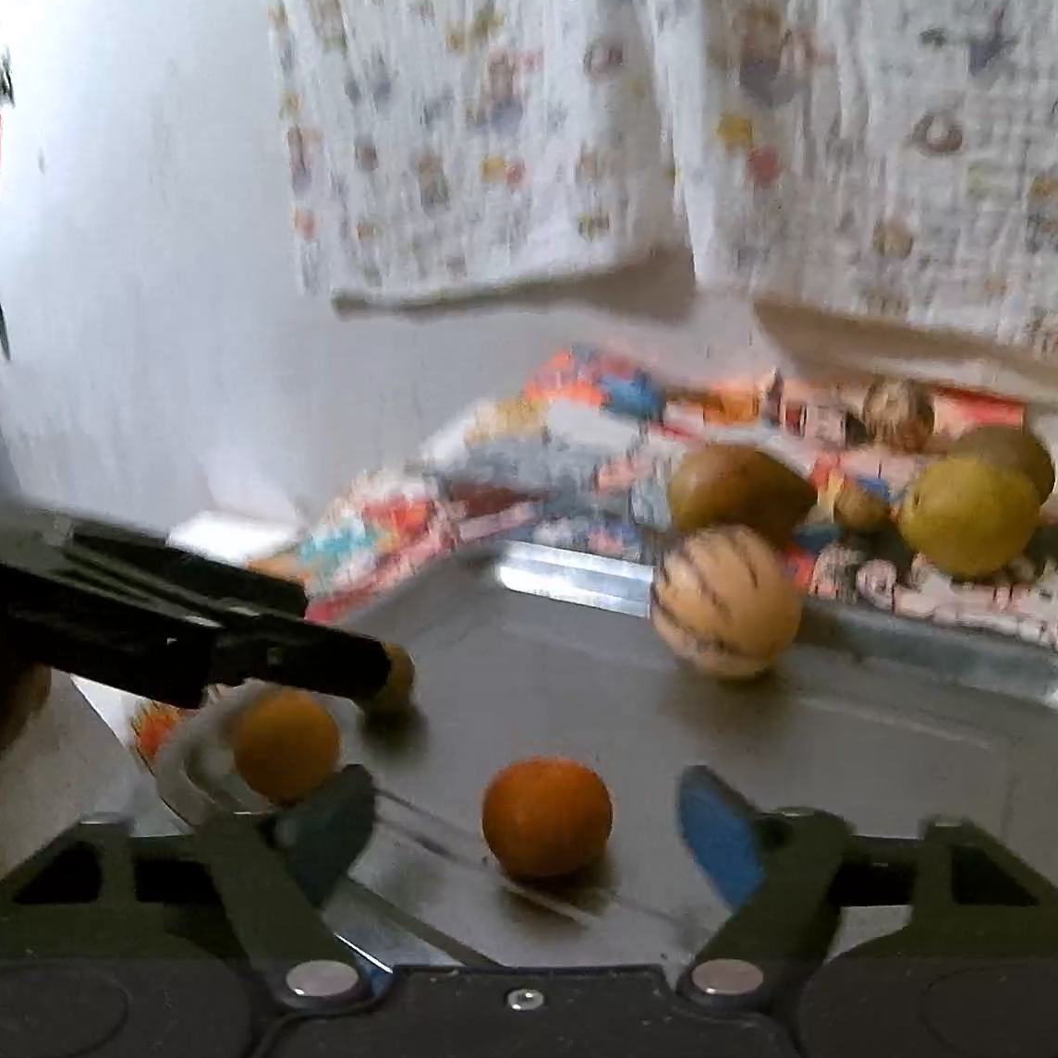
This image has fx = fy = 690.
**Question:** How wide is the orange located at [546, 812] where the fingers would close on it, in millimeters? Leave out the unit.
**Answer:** 33

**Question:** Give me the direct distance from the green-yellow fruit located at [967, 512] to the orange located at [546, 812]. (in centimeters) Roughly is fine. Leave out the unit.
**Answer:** 22

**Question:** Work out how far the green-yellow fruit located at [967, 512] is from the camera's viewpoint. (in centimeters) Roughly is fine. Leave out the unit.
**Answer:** 25

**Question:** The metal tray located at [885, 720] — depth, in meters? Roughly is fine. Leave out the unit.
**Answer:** 0.21

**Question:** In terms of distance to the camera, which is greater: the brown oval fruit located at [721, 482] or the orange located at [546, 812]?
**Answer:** brown oval fruit

